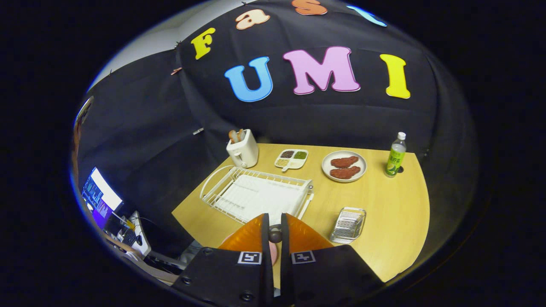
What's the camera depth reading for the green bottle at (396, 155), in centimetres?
37.7
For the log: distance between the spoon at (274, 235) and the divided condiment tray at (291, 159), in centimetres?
61.8
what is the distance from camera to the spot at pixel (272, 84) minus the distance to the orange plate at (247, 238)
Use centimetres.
59.7
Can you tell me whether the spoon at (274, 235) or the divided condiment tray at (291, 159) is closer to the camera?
spoon
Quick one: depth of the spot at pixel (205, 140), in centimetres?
109.9
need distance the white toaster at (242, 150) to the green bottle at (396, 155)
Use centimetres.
69.4
